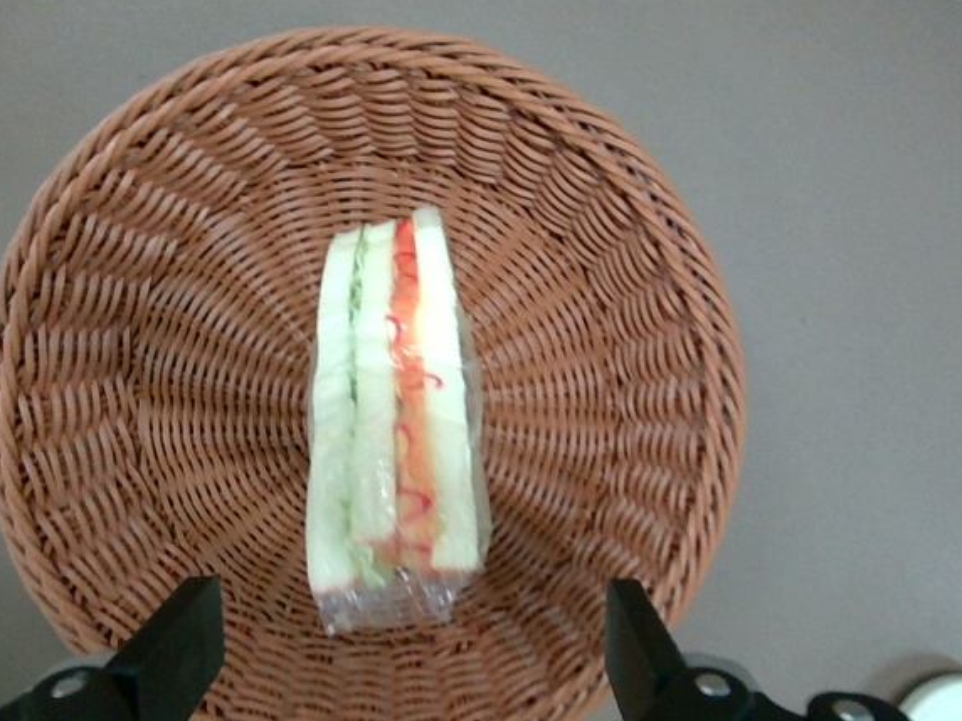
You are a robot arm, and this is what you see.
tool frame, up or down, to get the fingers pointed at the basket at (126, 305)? up
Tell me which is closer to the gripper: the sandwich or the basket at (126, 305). the sandwich
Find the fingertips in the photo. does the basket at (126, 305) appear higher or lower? higher
